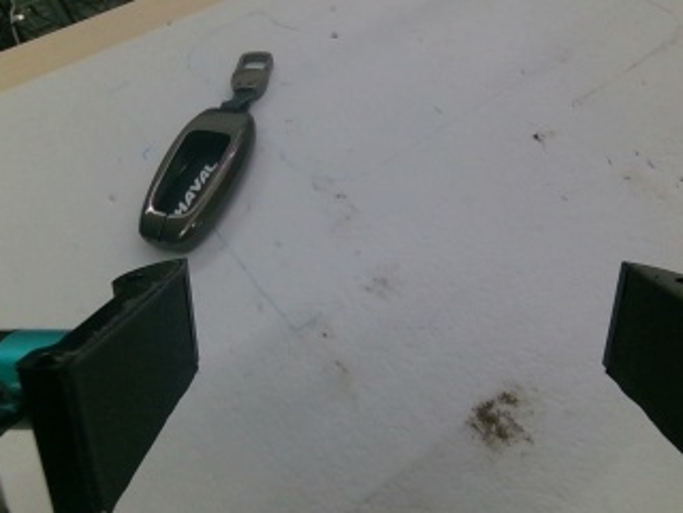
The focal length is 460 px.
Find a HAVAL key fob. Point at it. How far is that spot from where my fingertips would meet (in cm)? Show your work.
Where the fingertips would meet: pixel (396, 282), depth ~ 11.2 cm
HAVAL key fob: pixel (201, 167), depth ~ 23.0 cm
Ahead = object depth - fingertip depth = 23.0 - 11.2 = 11.8 cm
Right of the fingertips ~ -8.6 cm
Down from the fingertips ~ -5.0 cm
Total distance = sqrt(ahead**2 + right**2 + down**2) = sqrt(11.8**2 + (-8.6)**2 + (-5.0)**2) = 15.4 cm
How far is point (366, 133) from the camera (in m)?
0.259
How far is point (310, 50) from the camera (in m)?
0.308
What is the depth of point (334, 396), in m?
0.176
